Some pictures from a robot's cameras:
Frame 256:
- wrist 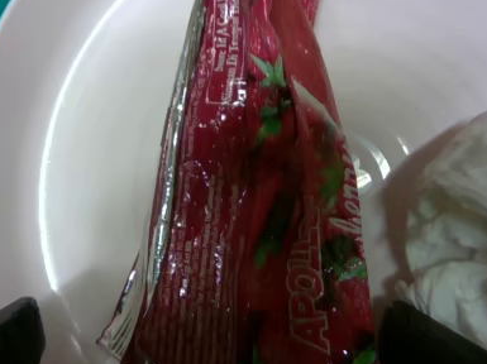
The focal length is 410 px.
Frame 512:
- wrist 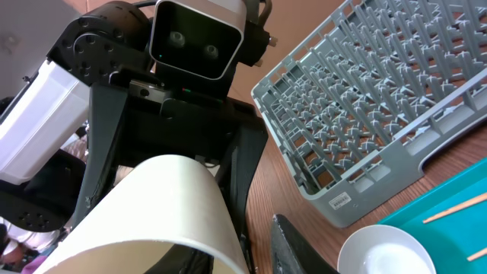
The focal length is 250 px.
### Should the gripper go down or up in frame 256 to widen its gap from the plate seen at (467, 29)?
Down.

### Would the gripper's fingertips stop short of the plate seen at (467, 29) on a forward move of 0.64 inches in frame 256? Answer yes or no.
Yes.

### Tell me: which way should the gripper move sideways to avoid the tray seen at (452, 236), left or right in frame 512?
Left.

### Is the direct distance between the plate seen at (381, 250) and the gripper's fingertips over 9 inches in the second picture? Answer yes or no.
Yes.

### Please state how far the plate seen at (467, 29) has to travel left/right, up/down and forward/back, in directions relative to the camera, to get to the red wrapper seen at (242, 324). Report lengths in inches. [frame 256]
Left 2.2 inches, then down 2.6 inches, then back 0.7 inches.

